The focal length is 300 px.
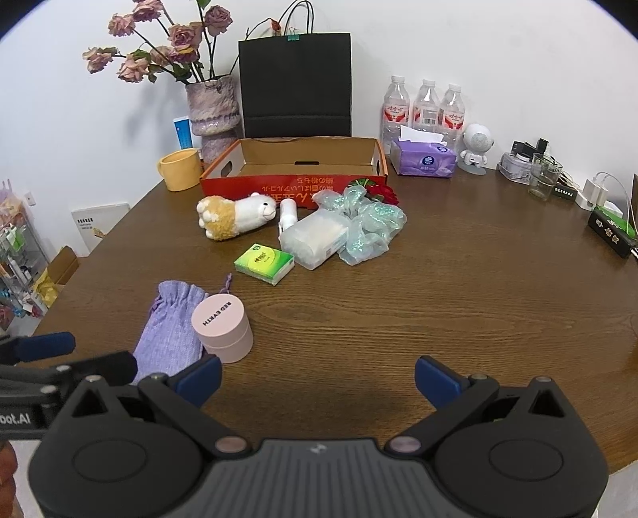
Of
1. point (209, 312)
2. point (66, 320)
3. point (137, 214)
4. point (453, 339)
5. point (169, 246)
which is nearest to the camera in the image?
point (209, 312)

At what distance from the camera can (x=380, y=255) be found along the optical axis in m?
0.417

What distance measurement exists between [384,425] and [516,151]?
0.807m

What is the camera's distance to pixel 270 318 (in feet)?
1.120

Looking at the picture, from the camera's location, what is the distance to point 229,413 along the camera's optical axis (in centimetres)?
25.9

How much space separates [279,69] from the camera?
1.707ft

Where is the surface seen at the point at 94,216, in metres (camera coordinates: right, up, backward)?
(-0.986, 0.316, -1.001)

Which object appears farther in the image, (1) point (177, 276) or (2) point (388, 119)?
(2) point (388, 119)

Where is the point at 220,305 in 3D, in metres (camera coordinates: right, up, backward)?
(-0.100, -0.017, -0.289)

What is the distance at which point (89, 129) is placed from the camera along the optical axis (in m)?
0.726

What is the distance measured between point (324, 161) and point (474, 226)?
14.81 inches

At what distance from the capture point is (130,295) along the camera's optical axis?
37.6 cm

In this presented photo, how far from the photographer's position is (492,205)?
0.537 m

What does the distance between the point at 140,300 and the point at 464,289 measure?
449 millimetres

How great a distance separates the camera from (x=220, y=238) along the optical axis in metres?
0.441

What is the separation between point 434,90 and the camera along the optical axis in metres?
0.570

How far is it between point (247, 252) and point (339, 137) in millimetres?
393

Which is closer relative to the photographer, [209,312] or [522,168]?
[209,312]

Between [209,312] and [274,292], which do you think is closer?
[209,312]

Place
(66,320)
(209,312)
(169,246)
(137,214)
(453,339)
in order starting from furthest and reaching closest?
(137,214) → (169,246) → (66,320) → (453,339) → (209,312)

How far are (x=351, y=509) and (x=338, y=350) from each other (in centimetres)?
27.2

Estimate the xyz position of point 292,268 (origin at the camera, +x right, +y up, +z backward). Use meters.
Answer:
(-0.036, 0.026, -0.401)

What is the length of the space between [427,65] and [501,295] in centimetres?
59.8
